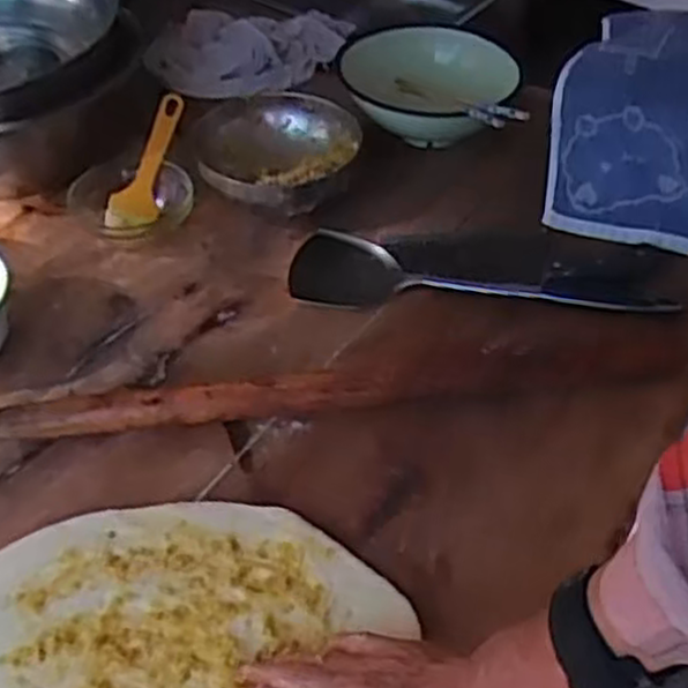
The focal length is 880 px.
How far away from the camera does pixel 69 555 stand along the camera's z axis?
0.605 meters

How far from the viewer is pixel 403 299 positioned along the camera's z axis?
2.456 ft

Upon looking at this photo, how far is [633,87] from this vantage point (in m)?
0.759

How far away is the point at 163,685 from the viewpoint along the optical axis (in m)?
0.543

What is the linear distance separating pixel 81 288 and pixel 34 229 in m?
0.089

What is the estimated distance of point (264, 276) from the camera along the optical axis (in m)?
0.784

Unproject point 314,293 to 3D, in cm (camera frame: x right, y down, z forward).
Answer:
(-2.2, -4.4, 76.7)

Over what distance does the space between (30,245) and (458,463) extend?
43.2cm

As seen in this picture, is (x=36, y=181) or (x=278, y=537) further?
(x=36, y=181)

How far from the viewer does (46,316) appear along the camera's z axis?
2.504 feet

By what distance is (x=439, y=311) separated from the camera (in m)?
0.737

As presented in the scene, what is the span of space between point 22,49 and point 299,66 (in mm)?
275

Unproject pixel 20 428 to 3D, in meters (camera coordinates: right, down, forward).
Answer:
(-0.221, 0.058, 0.661)

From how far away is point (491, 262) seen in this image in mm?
771

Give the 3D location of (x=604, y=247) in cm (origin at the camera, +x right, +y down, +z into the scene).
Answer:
(24.5, -9.1, 80.0)

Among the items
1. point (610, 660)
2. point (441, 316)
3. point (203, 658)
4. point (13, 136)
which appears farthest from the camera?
point (13, 136)

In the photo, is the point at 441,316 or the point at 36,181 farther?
the point at 36,181

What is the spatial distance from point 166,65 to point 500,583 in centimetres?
66.4

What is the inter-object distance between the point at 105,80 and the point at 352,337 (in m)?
0.350

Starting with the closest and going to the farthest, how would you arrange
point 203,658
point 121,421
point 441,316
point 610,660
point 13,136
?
point 610,660, point 203,658, point 121,421, point 441,316, point 13,136

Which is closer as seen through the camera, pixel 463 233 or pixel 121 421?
pixel 121 421

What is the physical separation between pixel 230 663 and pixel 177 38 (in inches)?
27.81

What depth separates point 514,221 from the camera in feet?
2.705
